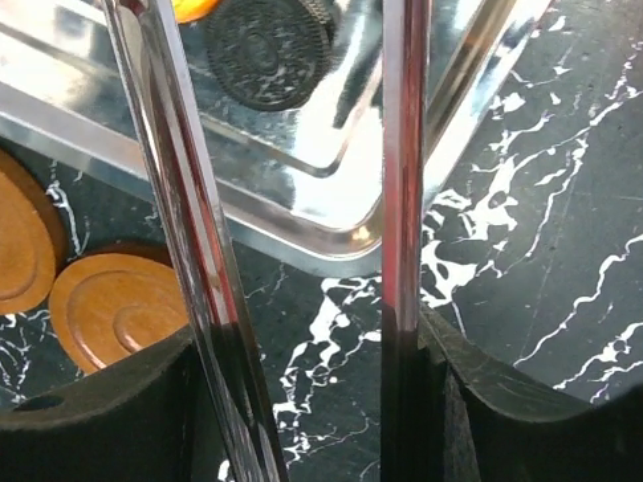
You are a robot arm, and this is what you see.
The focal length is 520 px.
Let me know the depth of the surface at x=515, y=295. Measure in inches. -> 9.4 in or so.
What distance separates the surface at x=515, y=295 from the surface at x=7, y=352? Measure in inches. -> 12.1 in
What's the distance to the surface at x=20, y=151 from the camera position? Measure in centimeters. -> That's 25.3 cm.
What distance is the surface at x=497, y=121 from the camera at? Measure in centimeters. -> It's 20.2 cm away.
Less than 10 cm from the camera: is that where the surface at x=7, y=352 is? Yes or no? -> No.
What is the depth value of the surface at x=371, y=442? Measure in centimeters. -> About 31.1 cm from the camera.
